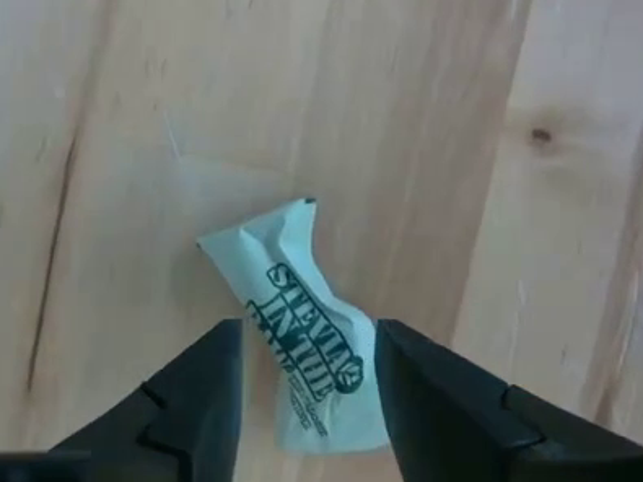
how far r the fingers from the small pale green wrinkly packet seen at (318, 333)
~0.6 centimeters
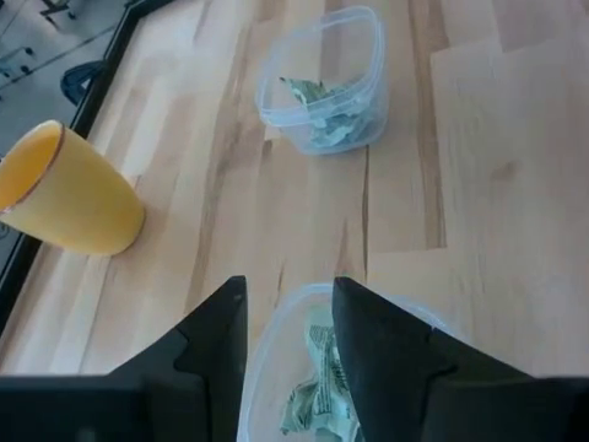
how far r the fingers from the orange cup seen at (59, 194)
~23.2 centimeters
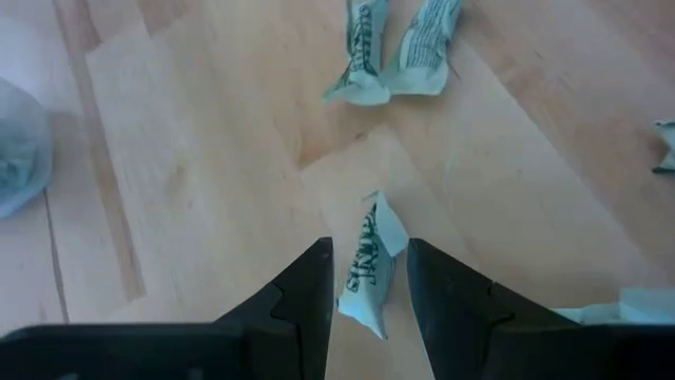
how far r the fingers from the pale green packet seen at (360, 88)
~6.8 centimeters
